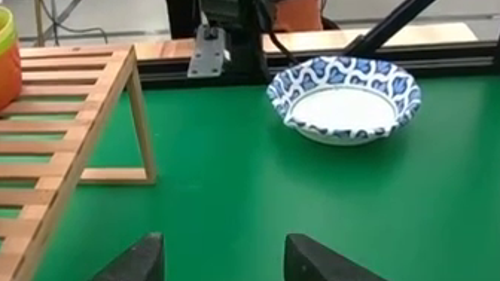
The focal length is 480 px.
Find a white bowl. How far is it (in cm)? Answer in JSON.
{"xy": [344, 98], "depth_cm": 64.4}
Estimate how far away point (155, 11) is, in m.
2.982
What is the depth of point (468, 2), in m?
2.645
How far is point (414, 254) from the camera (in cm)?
44.0
